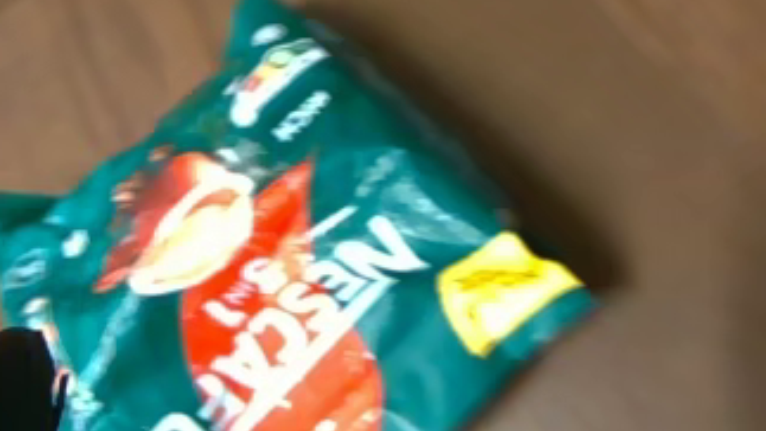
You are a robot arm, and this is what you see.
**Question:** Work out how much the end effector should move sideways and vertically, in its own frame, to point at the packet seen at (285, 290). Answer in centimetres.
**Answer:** left by 5.4 and down by 12.3

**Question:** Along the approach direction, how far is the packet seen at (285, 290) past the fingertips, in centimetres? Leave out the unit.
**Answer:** 16.6

